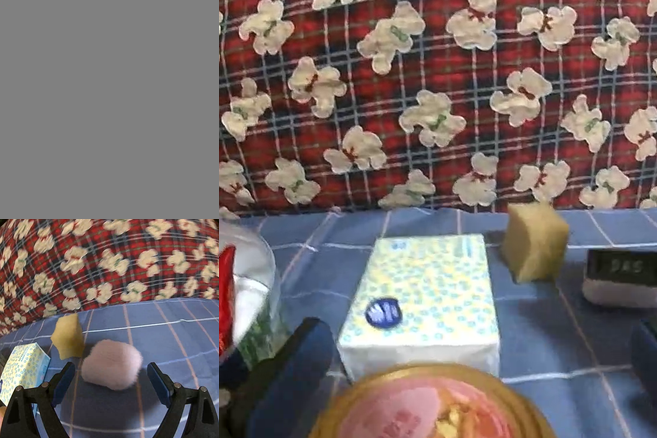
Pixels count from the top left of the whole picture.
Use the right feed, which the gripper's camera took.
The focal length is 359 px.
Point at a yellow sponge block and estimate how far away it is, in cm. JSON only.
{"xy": [535, 250], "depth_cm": 31.4}
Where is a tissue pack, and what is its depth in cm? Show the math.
Pixel: (426, 302)
Endpoints: (349, 309), (494, 304)
Size in pixels = √((494 - 349)² + (309 - 304)²) = 145 px
Physical size ≈ 9.2 cm
Distance = focal length · physical size / size in pixels = 359 · 9.2 / 145 = 22.8 cm
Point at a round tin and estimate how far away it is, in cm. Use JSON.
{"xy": [259, 264], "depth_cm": 25.5}
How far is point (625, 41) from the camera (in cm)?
40.3
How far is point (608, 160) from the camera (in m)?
0.483
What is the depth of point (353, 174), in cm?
43.6
